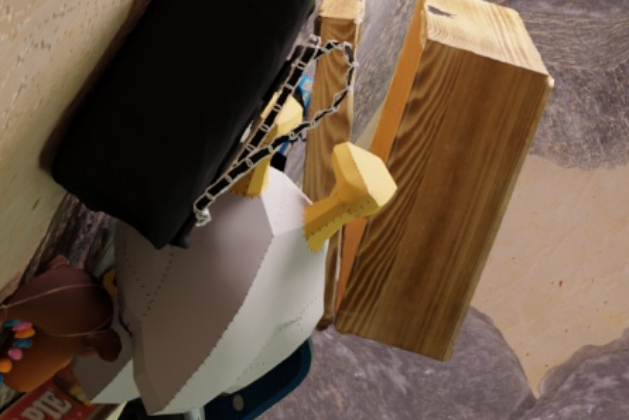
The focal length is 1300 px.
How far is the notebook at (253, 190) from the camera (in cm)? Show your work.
Endpoints: (267, 143), (250, 383)
Physical span ≈ 19.3 cm
Span in pixels = sqrt((267 - 250)^2 + (383 - 143)^2) = 241 px
Distance = focal length * physical span / span in pixels = 1300 * 19.3 / 241 = 104.1 cm
